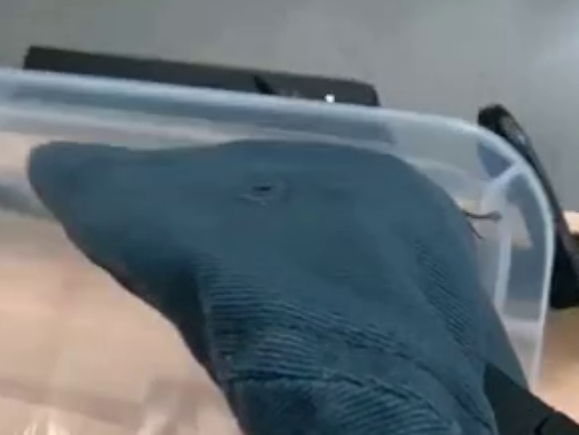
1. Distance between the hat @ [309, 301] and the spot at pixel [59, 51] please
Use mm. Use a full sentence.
The segment joining the hat @ [309, 301] and the spot at pixel [59, 51] has a length of 885 mm.
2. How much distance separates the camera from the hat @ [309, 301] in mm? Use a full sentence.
The estimated depth of the hat @ [309, 301] from the camera is 73 mm.
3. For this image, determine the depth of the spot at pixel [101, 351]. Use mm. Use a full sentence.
The camera sees the spot at pixel [101, 351] at a depth of 339 mm.
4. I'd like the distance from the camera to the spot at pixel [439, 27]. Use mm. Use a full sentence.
From where the picture was taken, the spot at pixel [439, 27] is about 1271 mm away.
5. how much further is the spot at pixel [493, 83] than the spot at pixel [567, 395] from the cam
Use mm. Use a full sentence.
The extra depth of the spot at pixel [493, 83] over the spot at pixel [567, 395] is 939 mm.
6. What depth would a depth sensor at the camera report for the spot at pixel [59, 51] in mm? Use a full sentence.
The z-distance from the camera to the spot at pixel [59, 51] is 878 mm.
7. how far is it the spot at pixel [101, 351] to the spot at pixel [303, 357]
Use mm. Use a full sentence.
Taking depth into account, the spot at pixel [101, 351] and the spot at pixel [303, 357] are 293 mm apart.
